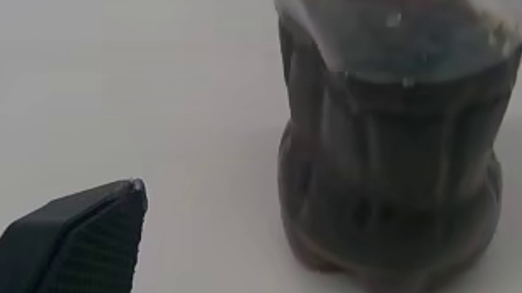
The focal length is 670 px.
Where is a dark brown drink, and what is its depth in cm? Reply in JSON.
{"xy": [390, 172], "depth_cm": 15.2}
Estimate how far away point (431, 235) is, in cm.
16.3
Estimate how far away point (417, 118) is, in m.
0.142
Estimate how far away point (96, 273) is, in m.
0.080
